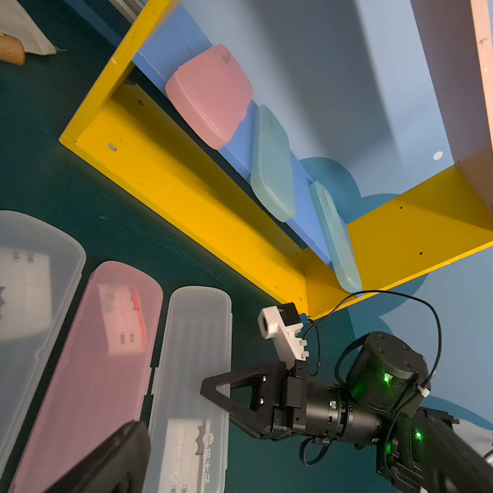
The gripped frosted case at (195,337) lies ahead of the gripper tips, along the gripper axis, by 21 cm.
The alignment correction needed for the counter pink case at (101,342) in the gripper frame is 17 cm to the left and 9 cm down.
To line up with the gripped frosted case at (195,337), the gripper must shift left.
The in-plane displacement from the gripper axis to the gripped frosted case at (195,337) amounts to 11 cm to the left and 14 cm down.
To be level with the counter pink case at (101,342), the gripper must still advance 14 cm.
